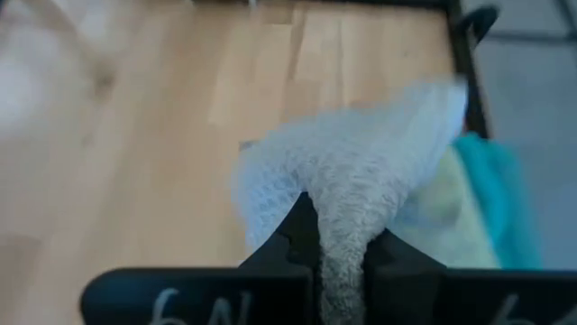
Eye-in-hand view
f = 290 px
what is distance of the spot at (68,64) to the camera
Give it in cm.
About 42.2 centimeters from the camera.
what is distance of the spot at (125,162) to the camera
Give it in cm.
About 35.9 centimeters from the camera.
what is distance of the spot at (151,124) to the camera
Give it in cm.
About 38.2 centimeters from the camera.
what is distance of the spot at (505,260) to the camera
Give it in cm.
About 24.9 centimeters from the camera.
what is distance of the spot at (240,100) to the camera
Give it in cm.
About 40.0 centimeters from the camera.
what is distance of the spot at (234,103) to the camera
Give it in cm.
About 39.8 centimeters from the camera.
